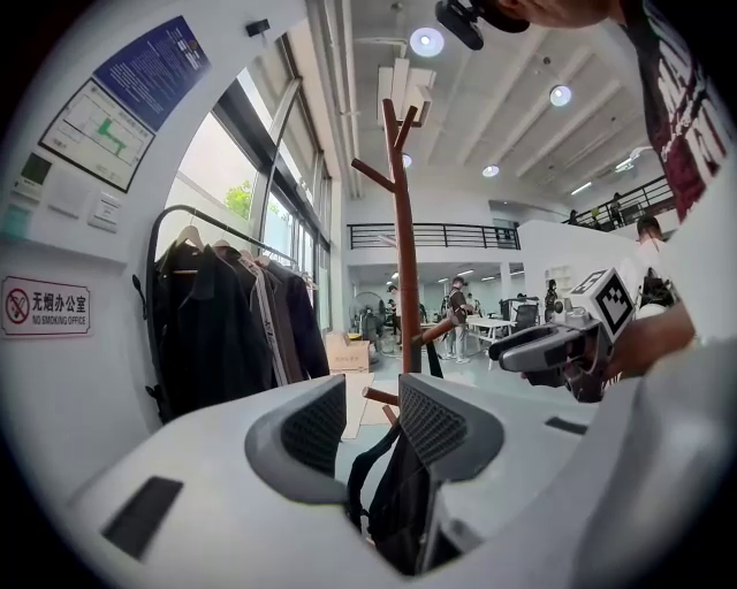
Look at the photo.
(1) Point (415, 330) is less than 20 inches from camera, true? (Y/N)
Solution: Y
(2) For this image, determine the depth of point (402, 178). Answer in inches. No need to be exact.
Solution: 12
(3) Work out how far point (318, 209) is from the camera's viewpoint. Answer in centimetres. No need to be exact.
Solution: 306
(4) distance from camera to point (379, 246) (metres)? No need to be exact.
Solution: 4.94
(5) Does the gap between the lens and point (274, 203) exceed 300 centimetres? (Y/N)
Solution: N
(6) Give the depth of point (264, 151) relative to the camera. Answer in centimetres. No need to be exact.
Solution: 111
